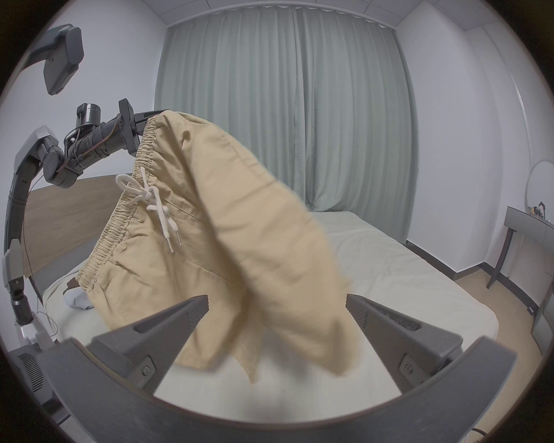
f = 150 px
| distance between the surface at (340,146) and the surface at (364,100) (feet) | 1.9 |
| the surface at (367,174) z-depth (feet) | 4.3 |
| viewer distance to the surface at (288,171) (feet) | 4.6 |
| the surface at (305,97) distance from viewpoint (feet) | 3.6 |
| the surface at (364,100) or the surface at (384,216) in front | surface at (364,100) |
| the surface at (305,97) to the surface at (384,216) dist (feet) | 4.7 |
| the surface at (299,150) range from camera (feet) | 4.2 |
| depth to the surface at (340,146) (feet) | 4.1 |
